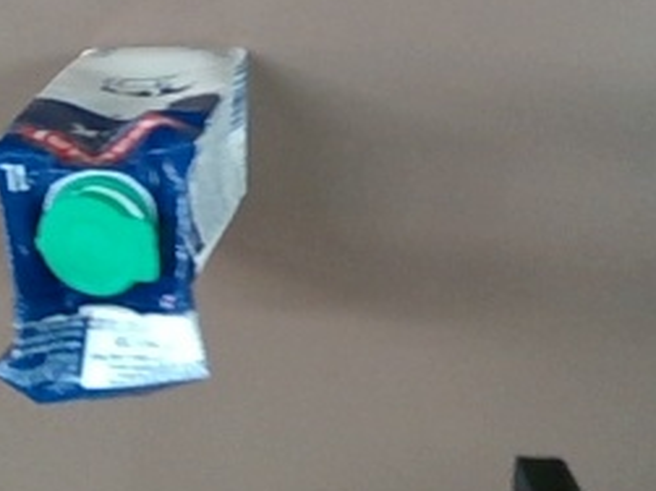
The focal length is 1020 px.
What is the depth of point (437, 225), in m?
0.476
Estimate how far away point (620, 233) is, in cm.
47.5
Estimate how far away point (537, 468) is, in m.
0.153
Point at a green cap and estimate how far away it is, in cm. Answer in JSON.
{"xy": [95, 238], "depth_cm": 28.1}
